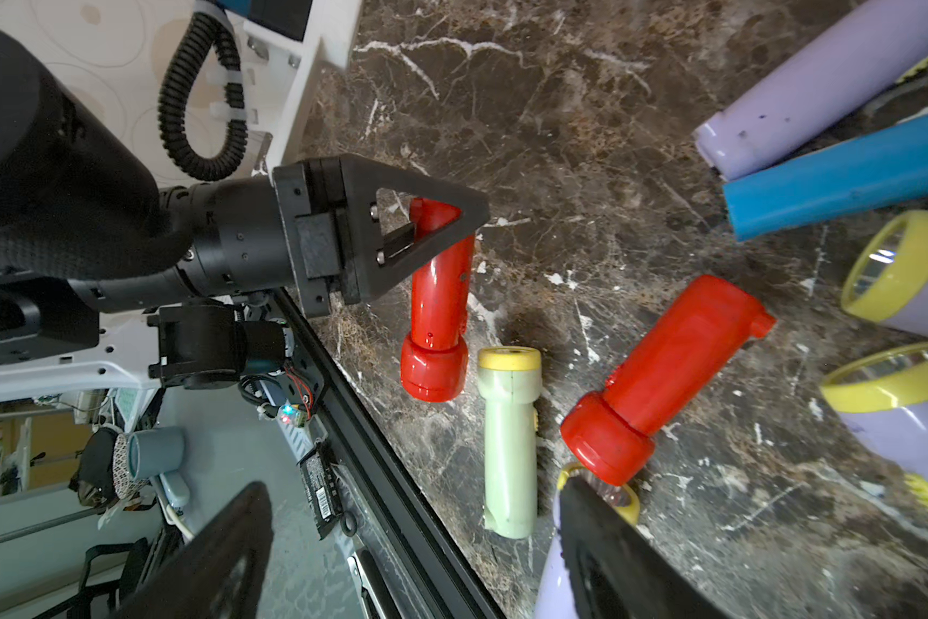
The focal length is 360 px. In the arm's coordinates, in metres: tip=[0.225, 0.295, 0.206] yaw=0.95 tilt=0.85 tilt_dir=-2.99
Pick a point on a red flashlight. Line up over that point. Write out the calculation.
Red flashlight: pixel (713, 318)
Where the gripper would land: (581, 406)
Error right in the image ≈ 0.066 m
Error up in the image ≈ 0.049 m
Image right, in the arm's axes = (cos(yaw), sin(yaw)) = (cos(0.95), sin(0.95)) = (0.582, 0.813)
Image up, in the arm's axes = (-sin(yaw), cos(yaw)) = (-0.813, 0.582)
Move = error right × image right + error up × image up = 0.066 × (0.582, 0.813) + 0.049 × (-0.813, 0.582) = (-0.001, 0.082) m
Goal = tip + move = (0.225, 0.295) + (-0.001, 0.082) = (0.224, 0.377) m
Distance to move = √((-0.001)² + 0.082²) = 0.082 m
Lined up before the move (within 0.02 m)? 0.082 ≥ 0.02, so no
